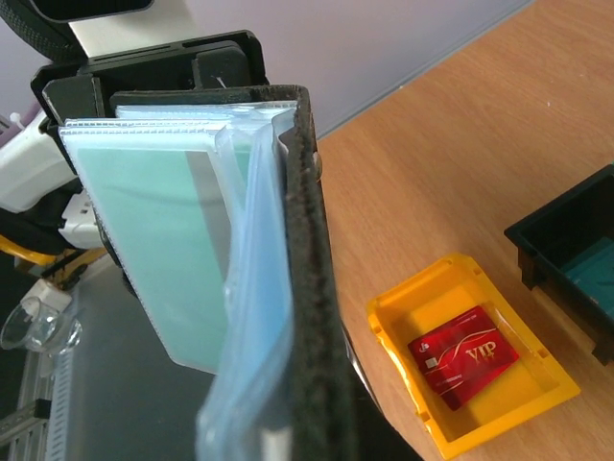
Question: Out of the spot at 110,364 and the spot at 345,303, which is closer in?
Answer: That would be the spot at 345,303.

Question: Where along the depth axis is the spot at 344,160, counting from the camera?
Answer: 63.0 cm.

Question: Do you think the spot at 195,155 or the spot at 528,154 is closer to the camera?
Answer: It's the spot at 195,155.

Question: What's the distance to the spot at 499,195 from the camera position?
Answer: I'd estimate 47.8 cm.

